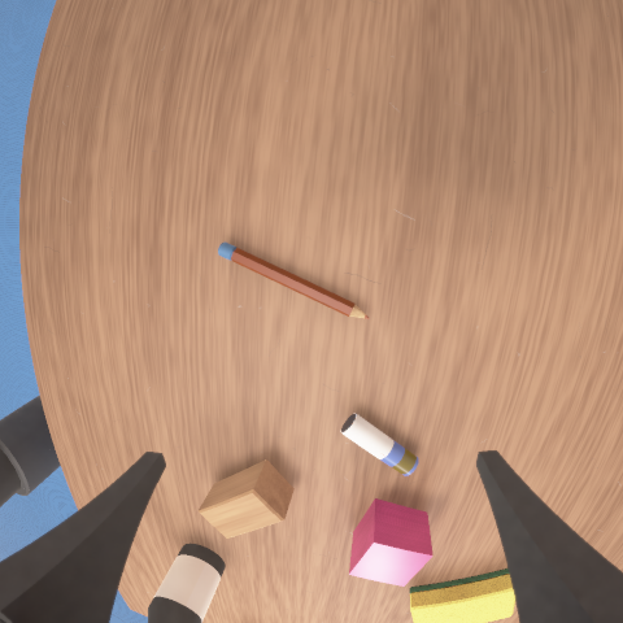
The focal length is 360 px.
Operator: Which direction and how far sideways to align the fingertips with the block at (x=248, y=500)?
Robot: 4.9 cm to the left
Operator: left or right for the pencil
Robot: Left
Operator: how far the bottle from gripper fingers
Robot: About 25.0 cm
Operator: Determine, in the wrist camera frame, whether the TCP must shift up or down to point straight at the block at (x=248, y=500).
Robot: Down
